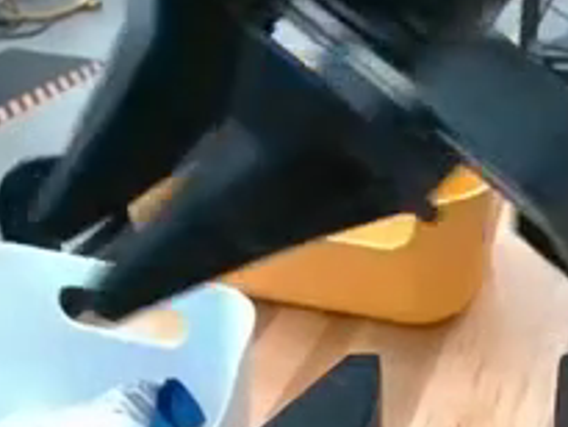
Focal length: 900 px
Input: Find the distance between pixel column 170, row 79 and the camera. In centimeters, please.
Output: Its depth is about 22.6cm.
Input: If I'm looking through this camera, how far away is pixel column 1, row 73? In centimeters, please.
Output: Roughly 346.8cm from the viewpoint.
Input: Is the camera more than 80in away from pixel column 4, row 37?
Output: Yep.
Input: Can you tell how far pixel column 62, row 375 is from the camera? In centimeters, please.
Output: 36.9cm.
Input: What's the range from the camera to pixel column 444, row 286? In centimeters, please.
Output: Estimated at 43.2cm.
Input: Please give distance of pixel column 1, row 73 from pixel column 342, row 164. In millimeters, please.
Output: ~3469mm
